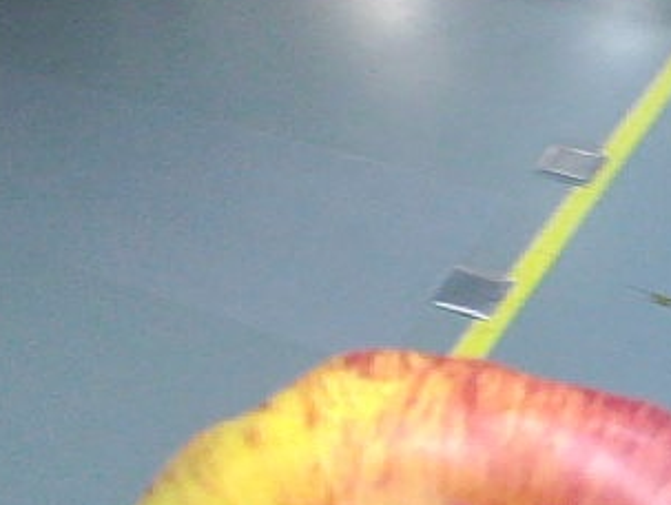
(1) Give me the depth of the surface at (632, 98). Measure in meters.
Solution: 2.382
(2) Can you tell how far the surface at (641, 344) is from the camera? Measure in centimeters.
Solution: 176.6
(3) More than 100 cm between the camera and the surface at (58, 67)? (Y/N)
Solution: Y
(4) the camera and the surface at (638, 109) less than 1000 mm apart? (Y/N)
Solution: N
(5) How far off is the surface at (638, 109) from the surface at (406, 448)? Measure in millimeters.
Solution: 2362
